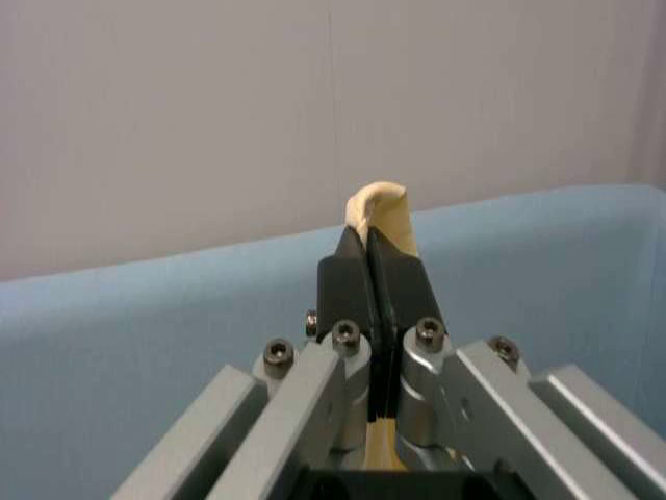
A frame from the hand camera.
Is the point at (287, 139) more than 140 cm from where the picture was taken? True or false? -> false
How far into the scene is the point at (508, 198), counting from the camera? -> 66.0 cm
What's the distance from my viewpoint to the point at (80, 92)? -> 52.2 cm
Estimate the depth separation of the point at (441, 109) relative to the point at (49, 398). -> 15.2 cm
